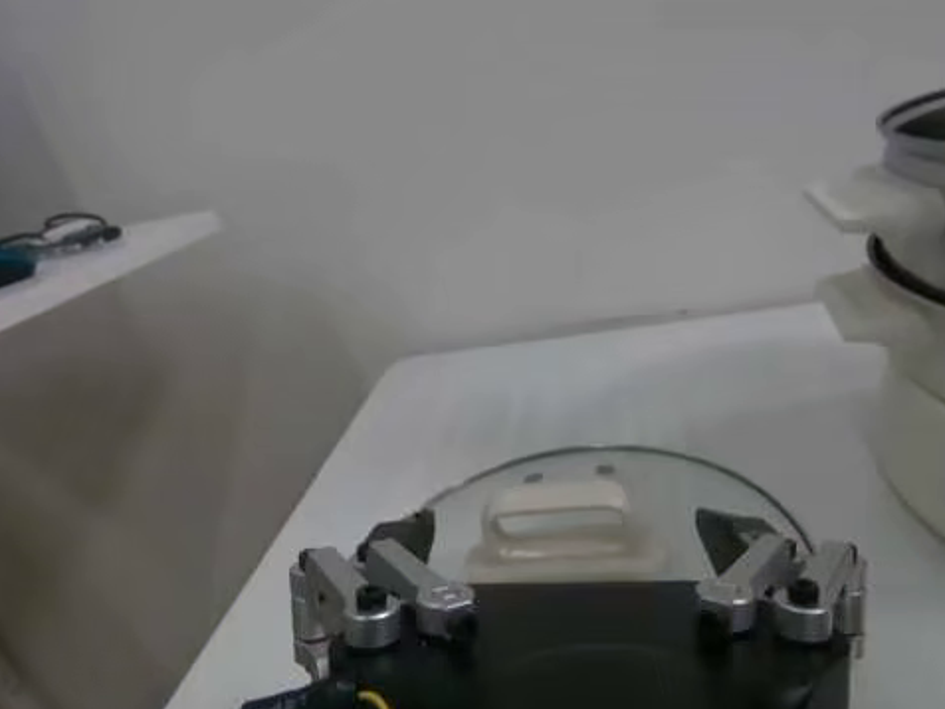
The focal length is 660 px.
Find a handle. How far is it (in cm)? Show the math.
Pixel: (876, 204)
Edge pixels: (811, 202), (944, 202)
Apparent size = 944 − 811 = 133 px
Actual size ≈ 6.1 cm
Distance from the camera = focal length × actual size / apparent size = 660 × 6.1 / 133 = 30.3 cm
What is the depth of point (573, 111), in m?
0.66
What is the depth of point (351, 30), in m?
0.65
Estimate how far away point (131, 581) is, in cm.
104.1
